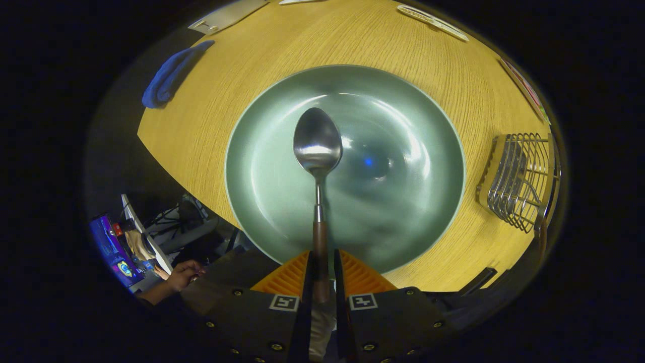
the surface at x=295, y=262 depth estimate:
11.7 cm
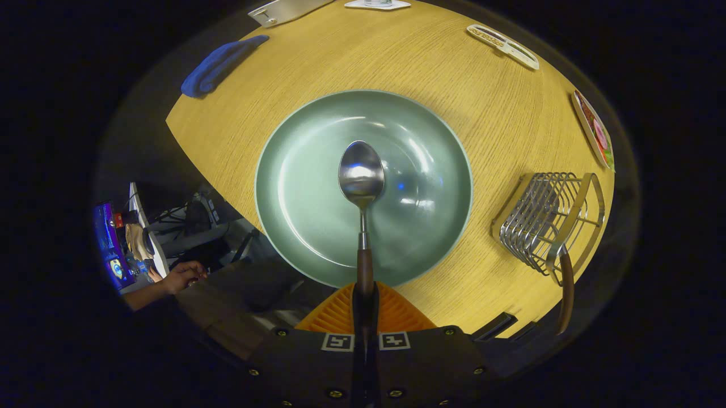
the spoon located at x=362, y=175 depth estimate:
15.7 cm
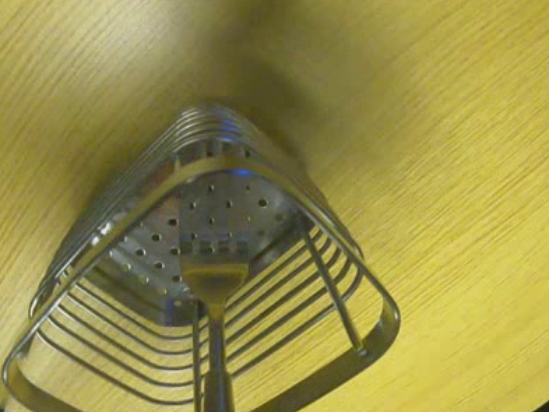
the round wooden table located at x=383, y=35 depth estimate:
17.3 cm
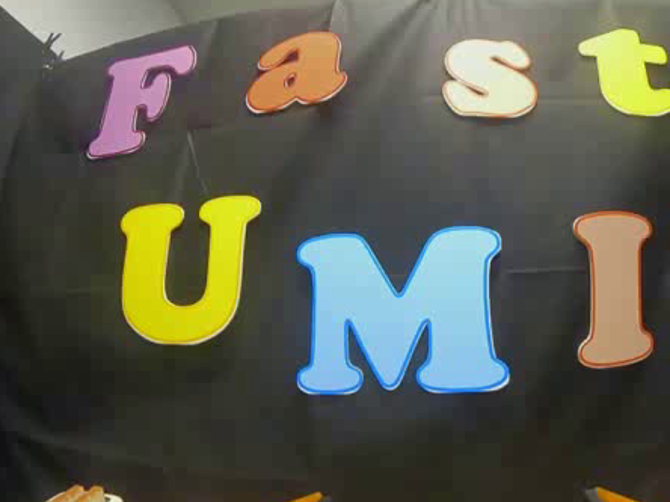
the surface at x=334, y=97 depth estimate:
84.9 cm
